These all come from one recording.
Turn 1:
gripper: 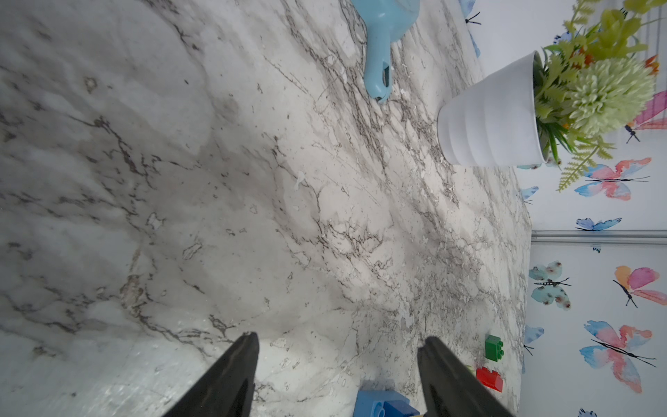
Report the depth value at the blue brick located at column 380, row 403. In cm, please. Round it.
approximately 21 cm
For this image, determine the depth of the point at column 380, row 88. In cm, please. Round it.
approximately 24 cm
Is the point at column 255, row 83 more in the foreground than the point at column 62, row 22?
nope
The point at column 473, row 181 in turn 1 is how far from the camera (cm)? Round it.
approximately 44 cm
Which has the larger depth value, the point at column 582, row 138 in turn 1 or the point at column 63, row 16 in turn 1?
the point at column 582, row 138 in turn 1
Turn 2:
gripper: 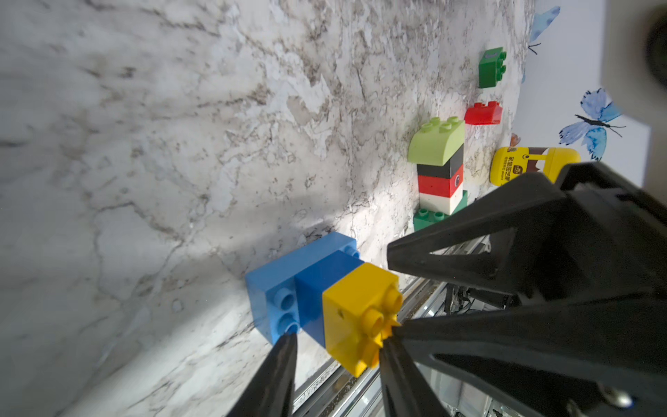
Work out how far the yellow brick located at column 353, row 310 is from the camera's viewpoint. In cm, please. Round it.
approximately 9 cm
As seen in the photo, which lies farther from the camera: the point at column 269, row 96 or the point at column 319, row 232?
the point at column 319, row 232
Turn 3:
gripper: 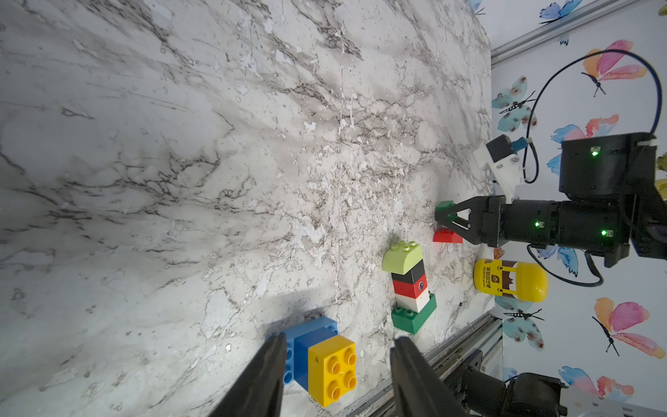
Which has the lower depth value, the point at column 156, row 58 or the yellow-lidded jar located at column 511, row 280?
the point at column 156, row 58
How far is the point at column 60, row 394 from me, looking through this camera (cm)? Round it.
approximately 12 cm
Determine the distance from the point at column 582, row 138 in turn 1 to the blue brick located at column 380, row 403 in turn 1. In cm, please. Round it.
approximately 34 cm
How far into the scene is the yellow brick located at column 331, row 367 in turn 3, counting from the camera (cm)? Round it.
approximately 16 cm
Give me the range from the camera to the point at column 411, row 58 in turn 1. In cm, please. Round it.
approximately 31 cm
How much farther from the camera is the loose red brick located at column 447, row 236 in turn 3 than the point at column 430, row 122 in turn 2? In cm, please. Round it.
17 cm
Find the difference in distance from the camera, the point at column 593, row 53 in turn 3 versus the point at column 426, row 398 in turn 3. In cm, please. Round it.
approximately 52 cm
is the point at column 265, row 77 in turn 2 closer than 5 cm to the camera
nope
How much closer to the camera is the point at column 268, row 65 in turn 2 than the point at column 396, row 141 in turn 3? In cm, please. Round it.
23 cm
